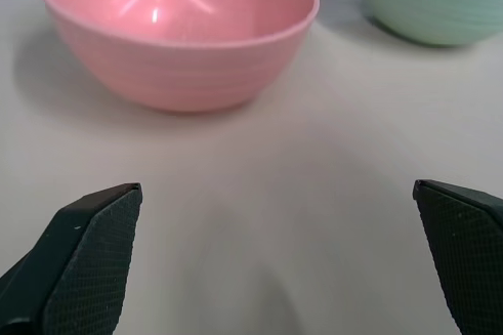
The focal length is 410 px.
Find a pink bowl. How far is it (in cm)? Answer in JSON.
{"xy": [178, 21], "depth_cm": 27.5}
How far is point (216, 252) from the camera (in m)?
0.163
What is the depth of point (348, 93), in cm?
25.9
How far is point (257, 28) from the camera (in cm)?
26.0
